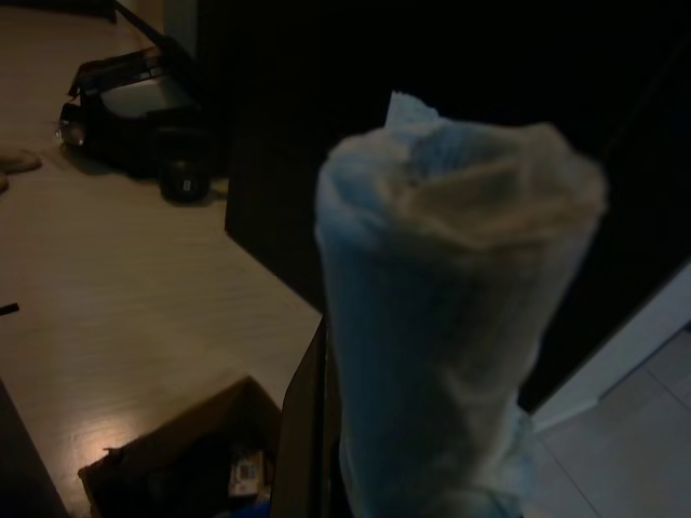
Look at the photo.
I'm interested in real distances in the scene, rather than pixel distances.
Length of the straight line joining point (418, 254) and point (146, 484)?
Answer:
~78.4 cm
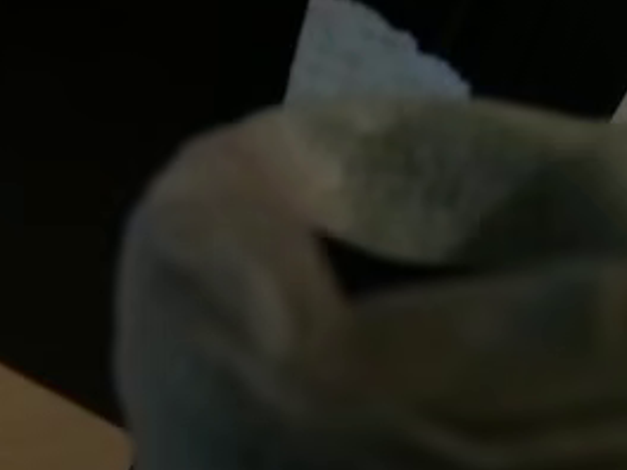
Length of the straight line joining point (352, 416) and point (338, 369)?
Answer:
~0.5 cm
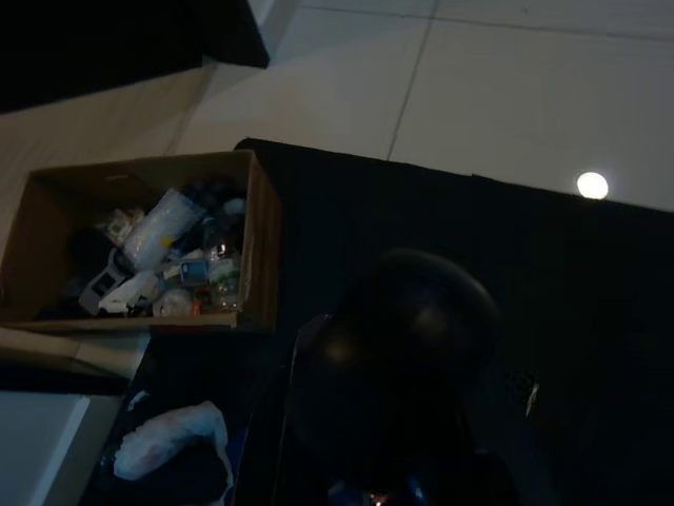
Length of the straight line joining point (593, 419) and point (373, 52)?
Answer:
~73.4 cm
